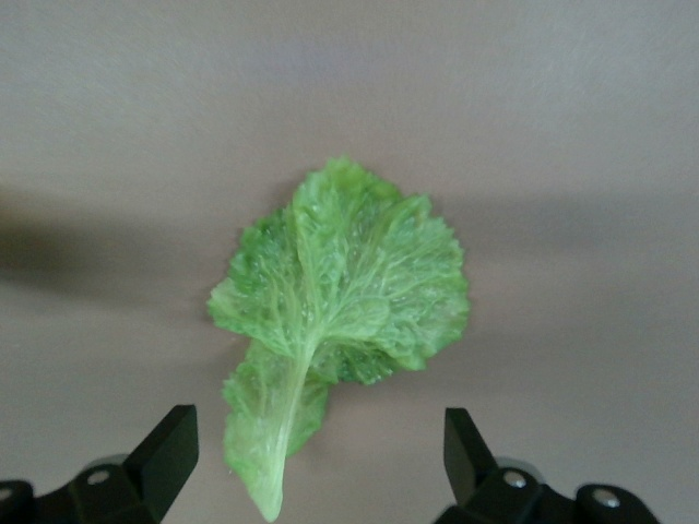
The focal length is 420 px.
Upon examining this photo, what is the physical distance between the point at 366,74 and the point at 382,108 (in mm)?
16

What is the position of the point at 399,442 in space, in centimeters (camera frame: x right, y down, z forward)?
(2.7, 10.5, 24.6)

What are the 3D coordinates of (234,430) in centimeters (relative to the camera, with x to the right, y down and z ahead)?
(-5.8, 8.2, 20.6)

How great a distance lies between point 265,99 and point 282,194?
0.044 m

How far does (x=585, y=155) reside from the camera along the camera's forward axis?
0.206 m

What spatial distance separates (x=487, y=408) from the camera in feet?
0.797

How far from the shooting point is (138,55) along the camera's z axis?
0.184 m

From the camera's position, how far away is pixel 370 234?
19.6cm

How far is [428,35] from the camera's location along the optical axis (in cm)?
18.8

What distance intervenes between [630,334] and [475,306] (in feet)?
0.303

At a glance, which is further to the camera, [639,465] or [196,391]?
[639,465]

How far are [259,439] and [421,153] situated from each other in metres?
0.157

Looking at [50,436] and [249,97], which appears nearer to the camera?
[249,97]

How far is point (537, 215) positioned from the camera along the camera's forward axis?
0.213 metres

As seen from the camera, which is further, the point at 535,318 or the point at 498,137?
the point at 535,318

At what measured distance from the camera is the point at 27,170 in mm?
195

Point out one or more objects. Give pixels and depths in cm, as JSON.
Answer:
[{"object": "stem", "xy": [273, 459], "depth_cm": 19.7}]

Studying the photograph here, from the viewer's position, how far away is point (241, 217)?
0.206 metres
